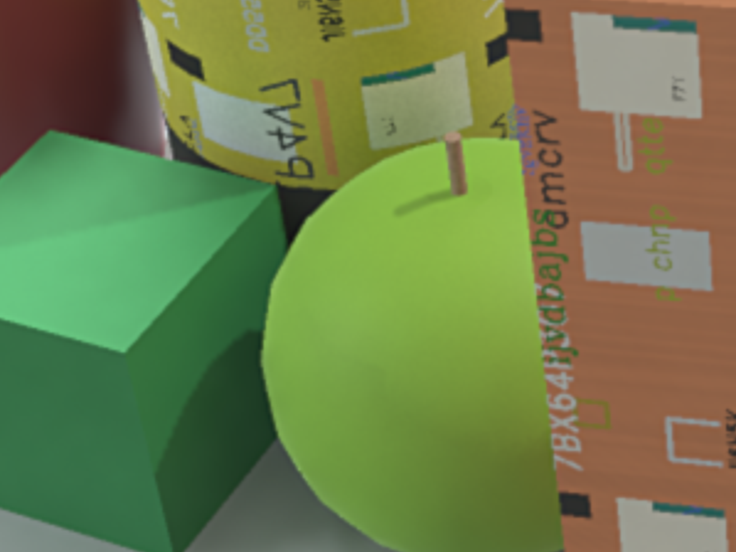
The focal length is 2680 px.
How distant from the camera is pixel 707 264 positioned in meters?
0.263

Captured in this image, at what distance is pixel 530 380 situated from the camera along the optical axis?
38.9 centimetres

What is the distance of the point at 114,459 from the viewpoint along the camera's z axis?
430 mm

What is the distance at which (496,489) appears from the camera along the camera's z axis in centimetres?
39.5

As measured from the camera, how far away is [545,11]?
0.250m

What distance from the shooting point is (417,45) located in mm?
430

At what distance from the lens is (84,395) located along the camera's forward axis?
424 millimetres
